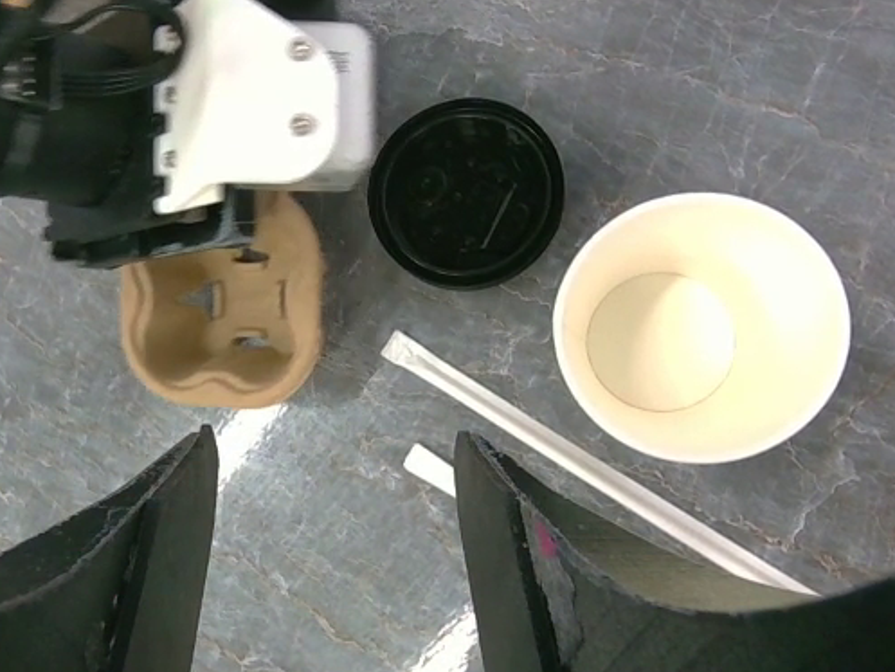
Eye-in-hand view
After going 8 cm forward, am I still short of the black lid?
Yes.
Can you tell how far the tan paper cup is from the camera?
~30.7 cm.
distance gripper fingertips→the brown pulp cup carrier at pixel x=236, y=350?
~22.8 cm.
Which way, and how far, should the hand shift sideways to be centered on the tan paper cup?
16.0 cm to the right.
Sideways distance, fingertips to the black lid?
6.2 cm to the right.
